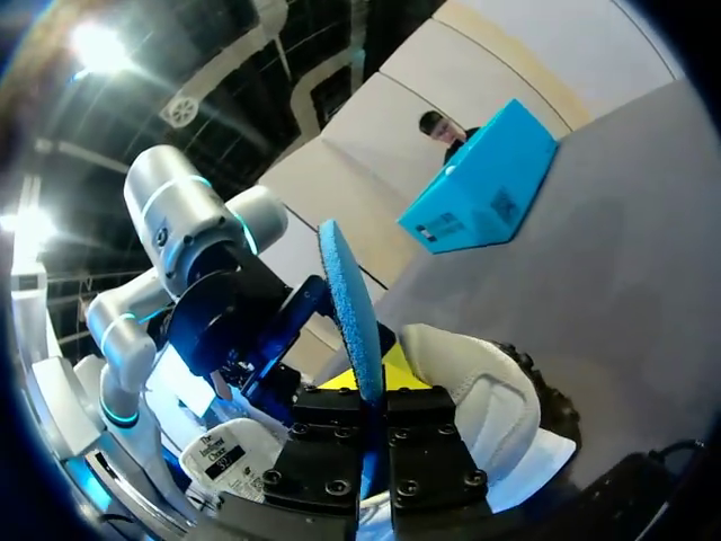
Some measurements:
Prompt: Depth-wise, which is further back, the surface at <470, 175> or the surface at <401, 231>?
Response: Between the surface at <470, 175> and the surface at <401, 231>, the object deeper in the scene is the surface at <401, 231>.

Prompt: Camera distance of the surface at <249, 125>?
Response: The depth at the surface at <249, 125> is 139 in.

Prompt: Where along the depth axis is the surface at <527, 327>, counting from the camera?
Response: The surface at <527, 327> appears at a camera distance of 7 in.

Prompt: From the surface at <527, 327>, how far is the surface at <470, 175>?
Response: From the surface at <527, 327> to the surface at <470, 175> it is 9 in.

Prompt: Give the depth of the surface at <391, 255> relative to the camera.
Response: The distance from the camera to the surface at <391, 255> is 68 in.

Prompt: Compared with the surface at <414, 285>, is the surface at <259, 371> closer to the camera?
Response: Yes

